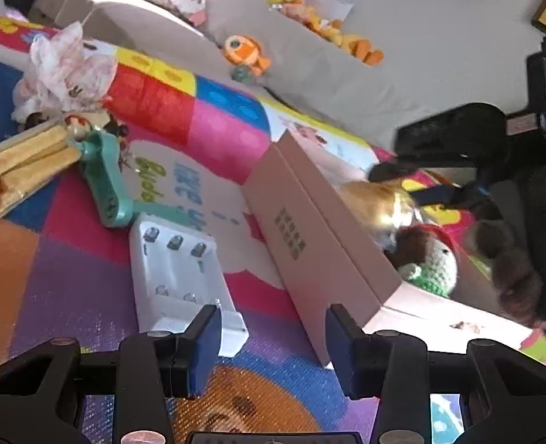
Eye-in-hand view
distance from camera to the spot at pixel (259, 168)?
About 37.3 cm.
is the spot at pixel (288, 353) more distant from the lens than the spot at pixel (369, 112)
nope
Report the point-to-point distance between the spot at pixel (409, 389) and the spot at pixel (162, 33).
143.4 cm or so.
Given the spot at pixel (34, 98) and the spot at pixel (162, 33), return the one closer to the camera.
The spot at pixel (34, 98) is nearer.
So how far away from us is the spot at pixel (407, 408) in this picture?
The camera is 6.9 cm from the spot at pixel (407, 408).
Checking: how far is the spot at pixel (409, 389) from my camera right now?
Depth: 7.5 cm.
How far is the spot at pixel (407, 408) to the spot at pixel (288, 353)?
That's roughly 17.2 cm.
